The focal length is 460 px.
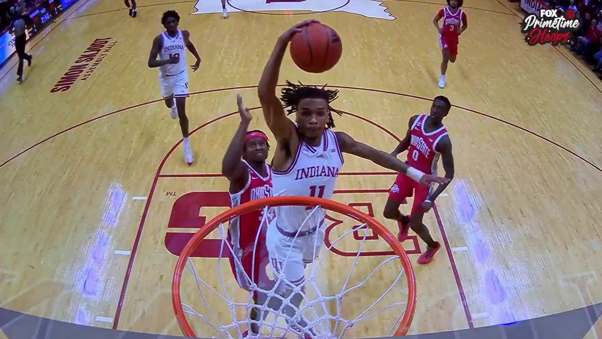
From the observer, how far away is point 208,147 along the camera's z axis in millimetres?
5538

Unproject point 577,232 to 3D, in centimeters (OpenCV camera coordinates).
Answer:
(259, 59, 431)

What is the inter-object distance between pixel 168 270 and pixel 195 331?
0.94 m

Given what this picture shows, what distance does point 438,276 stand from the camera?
3.84 m

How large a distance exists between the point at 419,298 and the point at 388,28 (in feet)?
22.9

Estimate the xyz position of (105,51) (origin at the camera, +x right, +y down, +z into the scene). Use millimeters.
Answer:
(-3601, -2173, 8489)

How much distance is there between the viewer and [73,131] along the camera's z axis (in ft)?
19.7

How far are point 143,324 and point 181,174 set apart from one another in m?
1.95

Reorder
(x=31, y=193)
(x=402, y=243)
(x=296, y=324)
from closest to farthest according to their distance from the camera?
1. (x=296, y=324)
2. (x=402, y=243)
3. (x=31, y=193)

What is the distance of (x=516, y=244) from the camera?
13.7ft

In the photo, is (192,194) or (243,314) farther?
(192,194)

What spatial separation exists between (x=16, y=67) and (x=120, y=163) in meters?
4.21

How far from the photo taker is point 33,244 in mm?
4269

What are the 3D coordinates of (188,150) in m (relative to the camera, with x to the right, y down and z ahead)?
(-1.27, -0.21, 5.23)

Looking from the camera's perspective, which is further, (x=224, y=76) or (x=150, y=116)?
(x=224, y=76)

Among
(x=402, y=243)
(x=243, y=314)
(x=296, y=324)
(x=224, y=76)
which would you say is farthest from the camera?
(x=224, y=76)

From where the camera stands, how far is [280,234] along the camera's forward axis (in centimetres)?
279

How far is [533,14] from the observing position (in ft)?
32.1

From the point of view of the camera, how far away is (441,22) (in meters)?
10.1

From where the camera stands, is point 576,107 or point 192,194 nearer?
point 192,194

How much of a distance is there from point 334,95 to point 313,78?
458 cm

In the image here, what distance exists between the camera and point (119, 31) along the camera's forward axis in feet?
30.9

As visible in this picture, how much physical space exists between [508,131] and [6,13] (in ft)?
28.7
